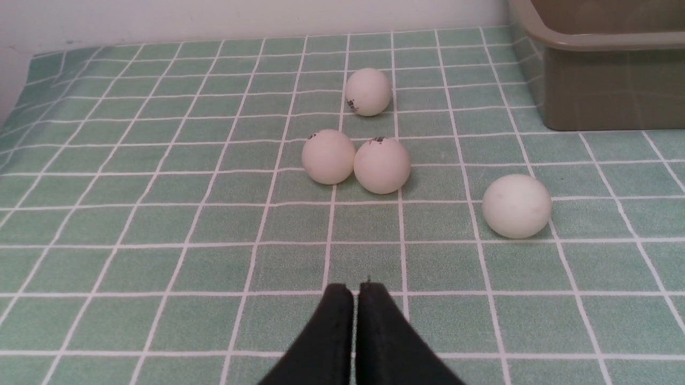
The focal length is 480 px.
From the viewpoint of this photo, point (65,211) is 0.34 metres away.
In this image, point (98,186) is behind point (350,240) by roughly 0.05 metres.
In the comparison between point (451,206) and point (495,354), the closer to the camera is point (495,354).
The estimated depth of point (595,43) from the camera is 0.29 metres.
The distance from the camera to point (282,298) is 0.28 metres.
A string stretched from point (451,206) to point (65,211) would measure 0.27 metres.
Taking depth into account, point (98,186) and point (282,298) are 0.18 metres apart.
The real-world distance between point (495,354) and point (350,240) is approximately 0.11 metres.
